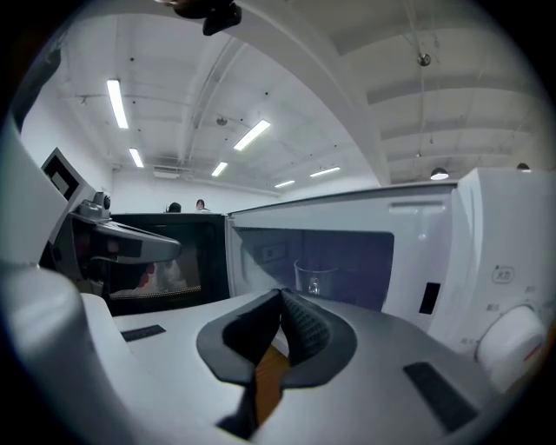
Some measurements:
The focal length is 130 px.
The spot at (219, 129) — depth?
Roughly 321.2 centimetres from the viewpoint.
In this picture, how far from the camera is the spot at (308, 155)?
Approximately 517.5 centimetres.
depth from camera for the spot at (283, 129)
It's 360.1 centimetres away.
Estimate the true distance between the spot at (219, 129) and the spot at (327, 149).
Looks like 412.7 centimetres.
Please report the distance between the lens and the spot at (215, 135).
About 343.9 centimetres.
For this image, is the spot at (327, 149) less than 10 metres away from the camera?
Yes
